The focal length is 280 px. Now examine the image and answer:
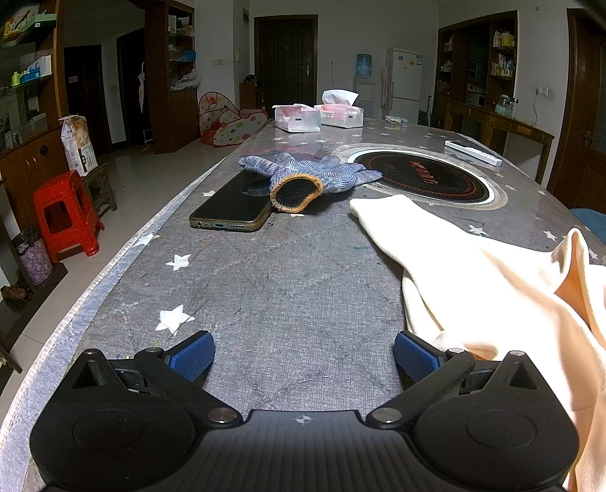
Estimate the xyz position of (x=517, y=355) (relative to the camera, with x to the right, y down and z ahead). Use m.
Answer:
(0.078, 0.033, 0.077)

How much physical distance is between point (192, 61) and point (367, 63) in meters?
2.73

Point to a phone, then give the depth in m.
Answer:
[232,203], 0.283 m

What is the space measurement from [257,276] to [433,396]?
0.519 ft

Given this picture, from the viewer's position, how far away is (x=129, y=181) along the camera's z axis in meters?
2.37

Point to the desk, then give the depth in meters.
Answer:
(283,294), 0.189 meters

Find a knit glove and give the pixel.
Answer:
(303,176)

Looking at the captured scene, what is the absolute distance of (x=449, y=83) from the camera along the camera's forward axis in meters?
3.38

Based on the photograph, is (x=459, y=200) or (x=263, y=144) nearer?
(x=459, y=200)

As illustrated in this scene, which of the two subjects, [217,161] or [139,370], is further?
[217,161]

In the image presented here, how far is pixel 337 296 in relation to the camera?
18.9 centimetres

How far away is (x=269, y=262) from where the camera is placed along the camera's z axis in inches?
8.57

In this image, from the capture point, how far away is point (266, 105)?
4128mm

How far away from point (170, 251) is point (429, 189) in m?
0.34

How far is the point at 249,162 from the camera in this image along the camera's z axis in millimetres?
330

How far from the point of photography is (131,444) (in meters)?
0.04

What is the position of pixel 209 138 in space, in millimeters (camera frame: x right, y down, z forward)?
(-1220, -1629, 3185)

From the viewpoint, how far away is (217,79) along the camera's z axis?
3.25m

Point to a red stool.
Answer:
(64, 212)

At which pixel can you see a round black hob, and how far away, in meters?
[425, 174], 0.426 meters

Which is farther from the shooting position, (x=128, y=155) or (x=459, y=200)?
(x=128, y=155)

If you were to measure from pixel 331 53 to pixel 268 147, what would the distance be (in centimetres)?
454.7
